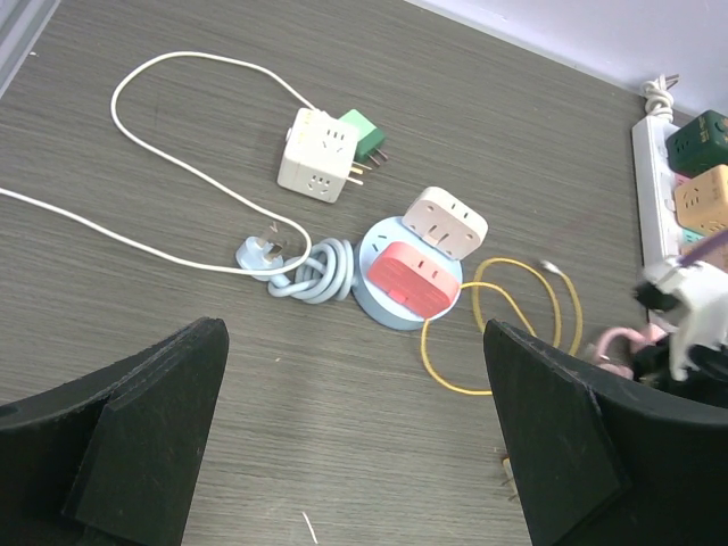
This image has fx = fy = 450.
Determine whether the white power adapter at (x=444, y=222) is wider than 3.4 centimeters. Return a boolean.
True
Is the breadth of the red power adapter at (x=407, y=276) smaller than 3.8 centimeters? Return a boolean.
False
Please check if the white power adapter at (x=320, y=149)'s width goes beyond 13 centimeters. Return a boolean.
False
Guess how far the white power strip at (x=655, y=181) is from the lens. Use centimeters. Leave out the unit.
54.5
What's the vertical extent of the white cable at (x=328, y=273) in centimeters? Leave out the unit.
5.3
